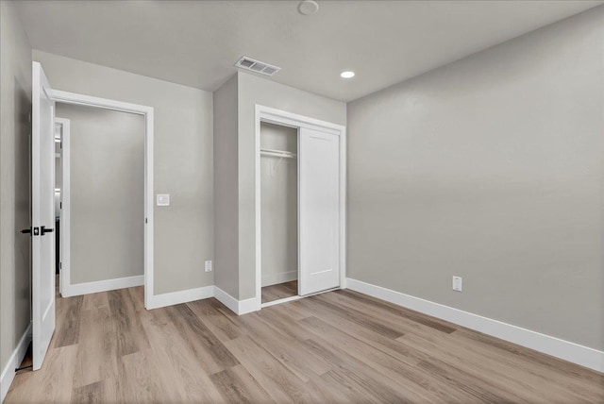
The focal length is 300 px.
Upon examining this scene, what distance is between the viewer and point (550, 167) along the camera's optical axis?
2.29 metres

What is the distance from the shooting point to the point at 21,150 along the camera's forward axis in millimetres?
2215

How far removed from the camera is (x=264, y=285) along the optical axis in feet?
13.6

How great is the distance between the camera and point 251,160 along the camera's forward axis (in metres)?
3.19

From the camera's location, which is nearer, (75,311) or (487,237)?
(487,237)

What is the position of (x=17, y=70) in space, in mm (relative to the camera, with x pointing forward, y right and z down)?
(2137, -2000, -926)

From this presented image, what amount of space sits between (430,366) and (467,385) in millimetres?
256

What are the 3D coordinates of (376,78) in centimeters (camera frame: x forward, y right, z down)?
(325, 79, -132)

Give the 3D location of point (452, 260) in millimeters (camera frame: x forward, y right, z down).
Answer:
(2881, 1427, 550)

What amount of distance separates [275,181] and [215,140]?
1.04 m

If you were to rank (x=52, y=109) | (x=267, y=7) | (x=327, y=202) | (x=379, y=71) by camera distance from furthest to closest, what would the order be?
(x=327, y=202)
(x=379, y=71)
(x=52, y=109)
(x=267, y=7)

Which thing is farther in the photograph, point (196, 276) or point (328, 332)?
point (196, 276)

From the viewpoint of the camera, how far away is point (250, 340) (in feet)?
8.23

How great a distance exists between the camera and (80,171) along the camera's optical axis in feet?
12.4

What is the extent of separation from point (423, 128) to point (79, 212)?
164 inches

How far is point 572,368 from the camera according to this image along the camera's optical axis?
208 cm

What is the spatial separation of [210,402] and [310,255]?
2.13 m

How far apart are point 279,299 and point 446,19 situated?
10.1 ft

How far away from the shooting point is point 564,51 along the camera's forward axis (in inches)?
87.7

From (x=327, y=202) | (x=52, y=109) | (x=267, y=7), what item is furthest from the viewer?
(x=327, y=202)

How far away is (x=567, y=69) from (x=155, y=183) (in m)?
3.73

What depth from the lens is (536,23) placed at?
2.25 metres

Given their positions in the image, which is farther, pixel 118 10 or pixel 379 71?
pixel 379 71
